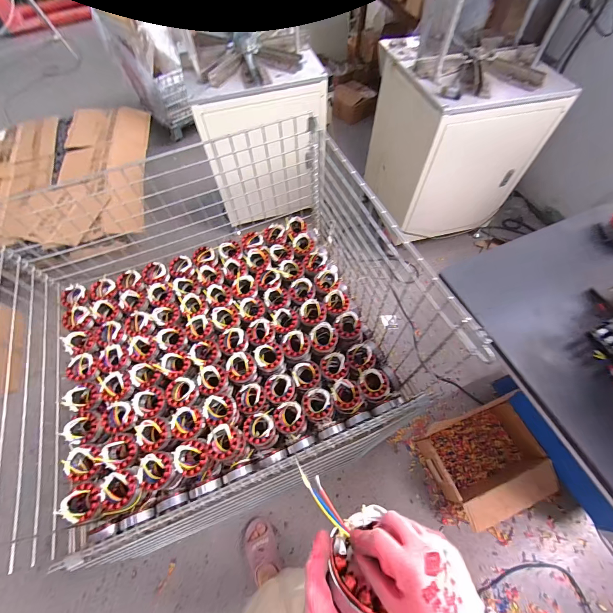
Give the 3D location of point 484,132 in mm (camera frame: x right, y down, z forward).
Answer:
(658, -641, 1097)

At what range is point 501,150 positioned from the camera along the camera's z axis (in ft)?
3.884

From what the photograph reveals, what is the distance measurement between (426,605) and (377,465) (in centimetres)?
98.5

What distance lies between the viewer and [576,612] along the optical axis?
2.934 feet

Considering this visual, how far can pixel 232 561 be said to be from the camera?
1001 mm

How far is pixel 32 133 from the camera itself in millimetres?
1792

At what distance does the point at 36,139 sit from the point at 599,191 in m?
3.044

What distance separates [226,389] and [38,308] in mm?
596

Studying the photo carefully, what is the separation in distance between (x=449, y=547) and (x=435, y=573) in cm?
3.4

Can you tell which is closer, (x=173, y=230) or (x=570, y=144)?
(x=173, y=230)

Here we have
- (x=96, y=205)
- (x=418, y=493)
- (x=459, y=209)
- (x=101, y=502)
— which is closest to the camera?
(x=101, y=502)

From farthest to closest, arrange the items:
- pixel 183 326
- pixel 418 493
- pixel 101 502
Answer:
1. pixel 418 493
2. pixel 183 326
3. pixel 101 502

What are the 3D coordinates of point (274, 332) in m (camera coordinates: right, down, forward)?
(-0.102, 0.083, 0.934)

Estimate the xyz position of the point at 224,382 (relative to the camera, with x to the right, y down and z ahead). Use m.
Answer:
(-0.237, 0.219, 0.859)

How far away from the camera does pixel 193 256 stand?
106.2 centimetres

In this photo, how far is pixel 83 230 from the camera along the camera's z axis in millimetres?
1368

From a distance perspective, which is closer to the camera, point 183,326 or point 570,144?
point 183,326

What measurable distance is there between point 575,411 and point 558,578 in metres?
0.904

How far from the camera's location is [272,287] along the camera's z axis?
100.1cm

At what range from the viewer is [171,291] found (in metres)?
1.001

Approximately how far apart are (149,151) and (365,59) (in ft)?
5.425

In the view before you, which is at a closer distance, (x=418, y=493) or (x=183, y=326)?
(x=183, y=326)

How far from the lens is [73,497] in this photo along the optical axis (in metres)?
0.716
